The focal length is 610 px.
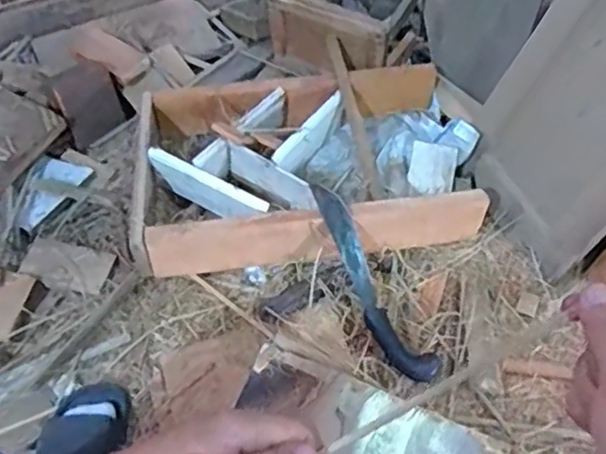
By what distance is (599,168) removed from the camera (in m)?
0.980

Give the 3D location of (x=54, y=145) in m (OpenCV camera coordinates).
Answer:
(-0.511, -0.167, 1.263)

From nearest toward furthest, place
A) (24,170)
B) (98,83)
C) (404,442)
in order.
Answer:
(404,442) → (24,170) → (98,83)

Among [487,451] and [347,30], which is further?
[347,30]

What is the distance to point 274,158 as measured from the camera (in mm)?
1108

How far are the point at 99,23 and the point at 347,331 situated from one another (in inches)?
39.98

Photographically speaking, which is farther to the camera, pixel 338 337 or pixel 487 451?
pixel 338 337

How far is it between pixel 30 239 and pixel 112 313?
237mm

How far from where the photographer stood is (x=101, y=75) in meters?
1.337

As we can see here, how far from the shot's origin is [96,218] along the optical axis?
1201 millimetres

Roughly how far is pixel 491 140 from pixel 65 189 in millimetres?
849

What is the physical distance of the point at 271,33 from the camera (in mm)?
1386

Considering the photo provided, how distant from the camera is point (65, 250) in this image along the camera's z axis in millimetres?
1152

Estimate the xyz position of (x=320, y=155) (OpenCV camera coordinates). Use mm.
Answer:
(37, -146, 1248)

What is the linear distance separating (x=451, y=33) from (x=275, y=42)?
389 mm

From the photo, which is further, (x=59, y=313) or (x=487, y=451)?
(x=59, y=313)

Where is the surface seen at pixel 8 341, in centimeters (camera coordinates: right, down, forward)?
(-49.3, 19.3, 102.9)

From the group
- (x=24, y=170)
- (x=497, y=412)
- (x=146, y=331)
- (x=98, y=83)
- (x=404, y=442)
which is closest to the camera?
(x=404, y=442)

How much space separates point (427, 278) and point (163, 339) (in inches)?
18.15

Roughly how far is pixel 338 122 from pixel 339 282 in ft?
1.242

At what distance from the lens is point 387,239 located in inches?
42.36

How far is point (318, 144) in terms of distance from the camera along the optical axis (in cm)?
126.3

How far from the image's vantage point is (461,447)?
2.314 ft
